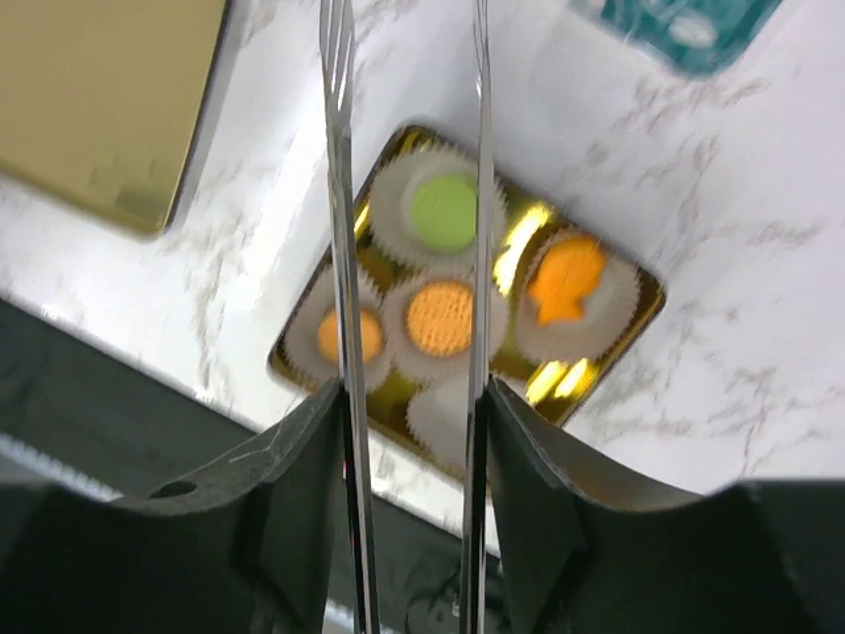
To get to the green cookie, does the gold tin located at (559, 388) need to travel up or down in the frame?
up
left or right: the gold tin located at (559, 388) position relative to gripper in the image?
right
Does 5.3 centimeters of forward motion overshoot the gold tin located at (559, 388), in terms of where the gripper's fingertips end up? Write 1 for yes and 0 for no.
0
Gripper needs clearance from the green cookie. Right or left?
left
